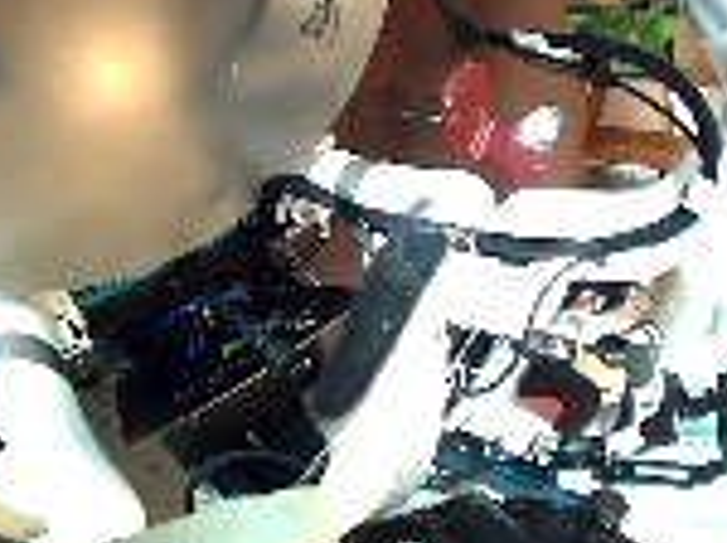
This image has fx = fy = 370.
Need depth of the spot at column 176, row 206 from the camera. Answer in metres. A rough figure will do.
It's about 0.39 metres away.

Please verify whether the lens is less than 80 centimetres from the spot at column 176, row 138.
yes

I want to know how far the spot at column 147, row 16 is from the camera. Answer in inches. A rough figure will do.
The depth is 11 inches.

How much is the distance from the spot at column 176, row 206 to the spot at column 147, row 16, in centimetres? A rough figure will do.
About 20 centimetres.

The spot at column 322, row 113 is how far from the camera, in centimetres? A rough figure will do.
Roughly 48 centimetres from the viewpoint.

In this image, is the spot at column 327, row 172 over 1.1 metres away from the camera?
no

